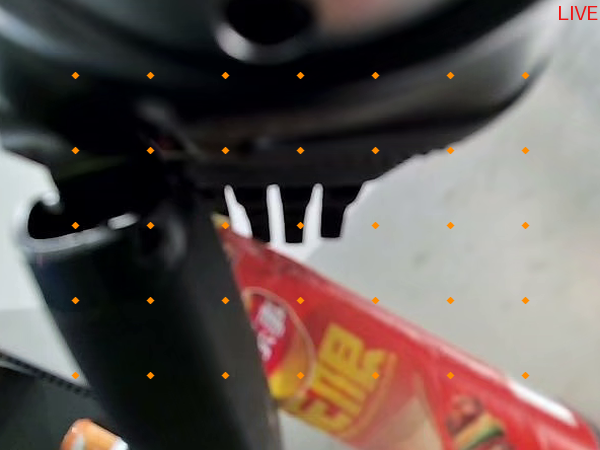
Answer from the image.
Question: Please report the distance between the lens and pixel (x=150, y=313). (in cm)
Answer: Relative to the camera, pixel (x=150, y=313) sits at a depth of 6.3 cm.

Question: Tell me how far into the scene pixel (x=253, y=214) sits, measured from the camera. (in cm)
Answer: Relative to the camera, pixel (x=253, y=214) sits at a depth of 11.9 cm.

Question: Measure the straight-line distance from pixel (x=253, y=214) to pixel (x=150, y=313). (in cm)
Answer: The straight-line distance between pixel (x=253, y=214) and pixel (x=150, y=313) is 6.2 cm.

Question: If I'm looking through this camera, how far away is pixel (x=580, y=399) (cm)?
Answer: The estimated depth of pixel (x=580, y=399) from the camera is 16.5 cm.

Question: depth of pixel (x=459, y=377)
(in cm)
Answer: Relative to the camera, pixel (x=459, y=377) sits at a depth of 13.0 cm.

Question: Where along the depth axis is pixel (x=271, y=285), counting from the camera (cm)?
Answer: The range from the camera to pixel (x=271, y=285) is 11.3 cm.

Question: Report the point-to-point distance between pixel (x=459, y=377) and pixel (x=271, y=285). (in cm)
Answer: The actual distance between pixel (x=459, y=377) and pixel (x=271, y=285) is close to 9.2 cm.

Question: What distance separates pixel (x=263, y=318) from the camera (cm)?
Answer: Pixel (x=263, y=318) is at a depth of 11.1 cm.

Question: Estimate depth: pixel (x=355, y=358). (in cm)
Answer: Pixel (x=355, y=358) lies at roughly 12.6 cm from the camera.

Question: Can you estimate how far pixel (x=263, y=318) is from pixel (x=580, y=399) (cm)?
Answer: Measured in 3D, the distance from pixel (x=580, y=399) to pixel (x=263, y=318) is 18.7 cm.

